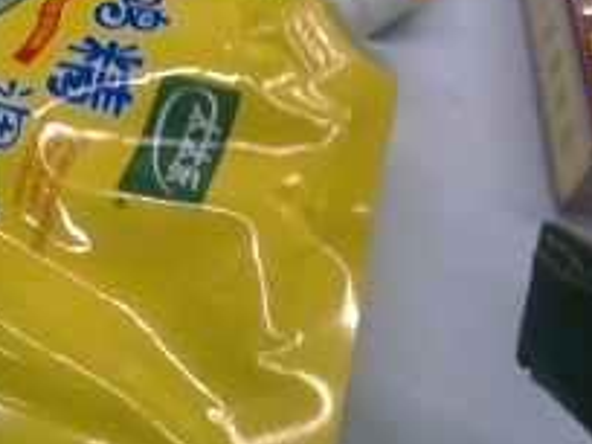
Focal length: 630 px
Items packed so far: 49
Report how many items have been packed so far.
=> 49 items
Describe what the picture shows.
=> A shiny yellow pouch with blue and red lettering and a green label lies on a pale surface, with a dark object and part of a box at the right edge.
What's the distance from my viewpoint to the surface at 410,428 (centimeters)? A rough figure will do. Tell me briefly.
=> The surface at 410,428 sits about 13 centimeters away.
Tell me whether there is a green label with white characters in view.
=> Yes, there is.
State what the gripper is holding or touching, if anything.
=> Nothing that can be seen.
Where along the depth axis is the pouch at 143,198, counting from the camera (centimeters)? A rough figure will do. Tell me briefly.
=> Around 14 centimeters.
